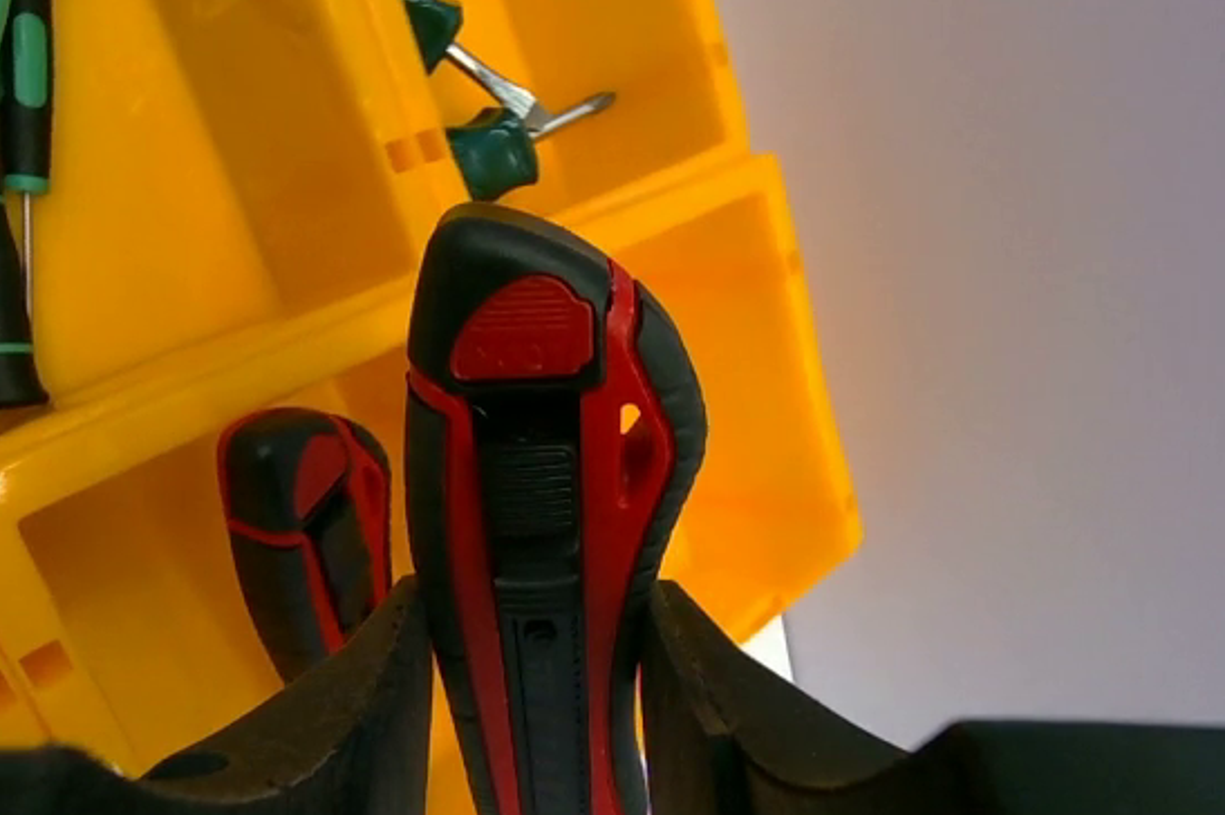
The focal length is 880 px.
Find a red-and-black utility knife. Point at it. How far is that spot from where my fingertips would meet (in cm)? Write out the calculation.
Where the fingertips would meet: pixel (534, 599), depth ~ 14.9 cm
Red-and-black utility knife: pixel (552, 408), depth ~ 10.6 cm
Forward = object depth - fingertip depth = 10.6 - 14.9 = -4.3 cm
Right of the fingertips ~ 0.3 cm
Down from the fingertips ~ -2.9 cm
Distance = sqrt(forward**2 + right**2 + down**2) = sqrt((-4.3)**2 + 0.3**2 + (-2.9)**2) = 5.2 cm
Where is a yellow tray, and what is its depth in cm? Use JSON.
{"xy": [254, 180], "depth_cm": 23.4}
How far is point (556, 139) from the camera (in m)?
0.296
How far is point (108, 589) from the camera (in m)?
0.226
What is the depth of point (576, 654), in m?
0.127
